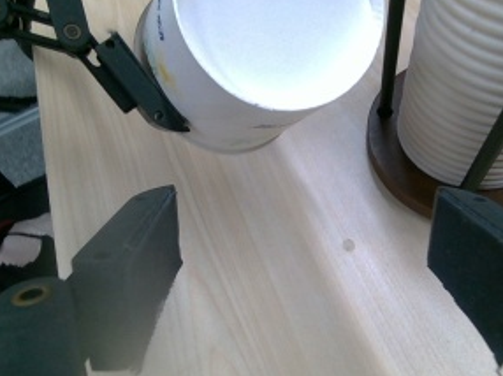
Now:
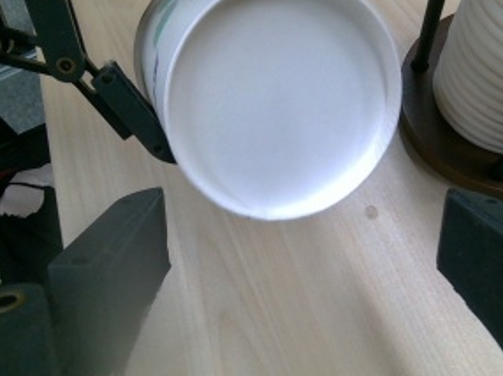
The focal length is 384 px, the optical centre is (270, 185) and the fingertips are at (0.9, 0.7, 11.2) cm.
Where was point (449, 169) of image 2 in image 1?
[415, 202]
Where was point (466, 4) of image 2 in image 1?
[418, 45]
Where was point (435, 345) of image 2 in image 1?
[412, 368]
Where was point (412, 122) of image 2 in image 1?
[380, 160]
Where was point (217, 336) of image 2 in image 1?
[207, 370]
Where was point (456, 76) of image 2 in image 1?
[413, 114]
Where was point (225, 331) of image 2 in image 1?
[215, 365]
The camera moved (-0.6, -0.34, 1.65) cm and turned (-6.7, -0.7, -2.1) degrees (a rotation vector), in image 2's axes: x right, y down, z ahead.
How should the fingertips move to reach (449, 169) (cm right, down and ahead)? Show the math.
Same point in image 1: (415, 202)
Lens distortion: small
With the camera's turn undone = (415, 202) rotated by (6.7, 0.7, 2.1) degrees = (421, 162)
Parallax in x = 421 - 449 = -28 px
Pixels from centre = 421 - 270 = 151 px
Depth = (focal length · move right - pixels from centre · move ahead) / parallax = (384 · (-0.6) - 151 · 1.65) / (-28) = (-230.4 - 249.15) / (-28) = -479.55 / (-28) = 17.1 cm
Right of the camera = (x - centre x) · depth / focal length = (449 - 270) · 17.1 / 384 = 8.0 cm
Down from the camera = (y - centre y) · depth / focal length = (169 - 185) · 17.1 / 384 = -0.7 cm
Offset = (right, down, depth) - fingertips = (8.0, -0.7, 17.1) - (0.9, 0.7, 11.2) = (7.1, -1.4, 5.9) cm
Between the fingers? no
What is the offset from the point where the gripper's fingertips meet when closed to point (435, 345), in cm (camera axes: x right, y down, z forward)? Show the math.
Same point in image 1: (412, 368)
Lens distortion: small
With the camera's turn undone = (412, 368) rotated by (6.7, 0.7, 2.1) degrees = (405, 321)
Parallax in x = 405 - 435 = -30 px
Pixels from centre = 405 - 270 = 135 px
Depth = (focal length · move right - pixels from centre · move ahead) / parallax = (384 · (-0.6) - 135 · 1.65) / (-30) = (-230.4 - 222.75) / (-30) = -453.15 / (-30) = 15.1 cm
Right of the camera ≈ 6.6 cm
Down from the camera ≈ 6.4 cm
Offset = (right, down, depth) - fingertips = (6.6, 6.4, 15.1) - (0.9, 0.7, 11.2) = (5.7, 5.7, 3.9) cm
Between the fingers? no
